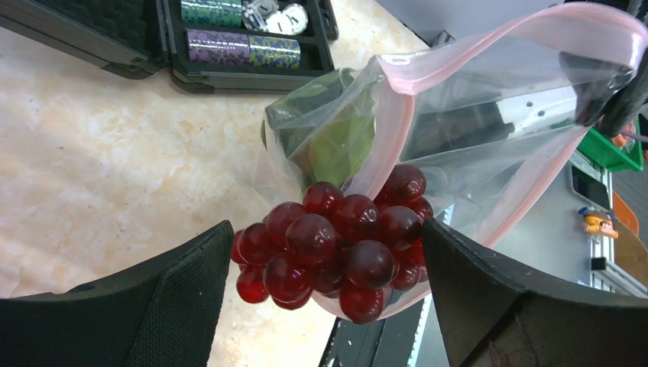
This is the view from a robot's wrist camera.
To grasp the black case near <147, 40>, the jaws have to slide left.
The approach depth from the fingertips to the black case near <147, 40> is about 10.4 inches.
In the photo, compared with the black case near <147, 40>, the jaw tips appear lower.
